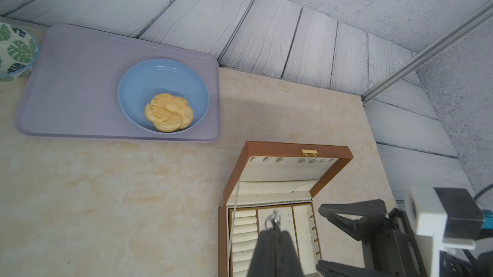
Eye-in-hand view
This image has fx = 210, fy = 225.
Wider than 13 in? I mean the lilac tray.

No.

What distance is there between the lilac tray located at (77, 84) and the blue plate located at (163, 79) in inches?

6.6 in.

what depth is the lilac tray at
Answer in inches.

17.4 in.

